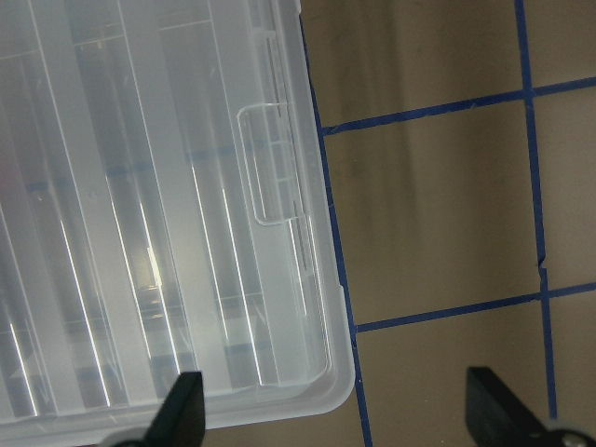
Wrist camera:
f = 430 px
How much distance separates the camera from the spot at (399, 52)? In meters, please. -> 0.470 m
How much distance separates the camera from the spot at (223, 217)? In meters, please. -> 0.443 m
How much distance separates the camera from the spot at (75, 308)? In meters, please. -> 0.459 m
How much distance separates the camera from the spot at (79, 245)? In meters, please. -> 0.448 m
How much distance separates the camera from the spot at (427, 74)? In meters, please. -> 0.475 m
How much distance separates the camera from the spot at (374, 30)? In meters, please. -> 0.466 m
